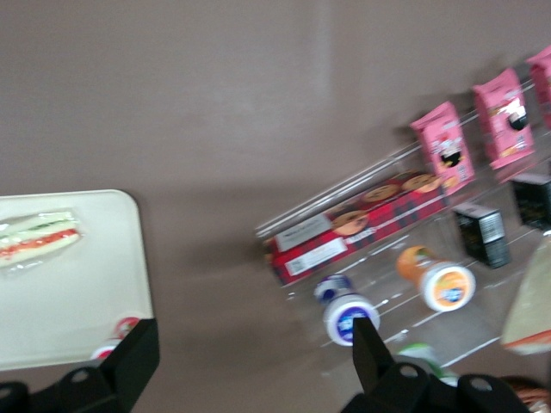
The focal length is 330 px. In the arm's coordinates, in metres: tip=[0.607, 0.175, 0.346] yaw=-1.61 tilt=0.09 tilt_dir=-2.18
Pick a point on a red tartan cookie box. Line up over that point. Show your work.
Red tartan cookie box: pixel (408, 197)
Where the gripper would land: (255, 201)
Error right in the image ≈ 0.186 m
Error up in the image ≈ 0.017 m
Image right, in the arm's axes = (cos(yaw), sin(yaw)) = (cos(-1.61), sin(-1.61)) = (-0.039, -0.999)
Image up, in the arm's axes = (-sin(yaw), cos(yaw)) = (0.999, -0.039)
Move = error right * image right + error up * image up = 0.186 * (-0.039, -0.999) + 0.017 * (0.999, -0.039) = (0.010, -0.186) m
Goal = tip + move = (0.607, 0.175) + (0.010, -0.186) = (0.617, -0.011) m
Distance to move = sqrt(0.010^2 + (-0.186)^2) = 0.186 m
Lined up to begin with (within 0.02 m)? 0.186 >= 0.02, so no
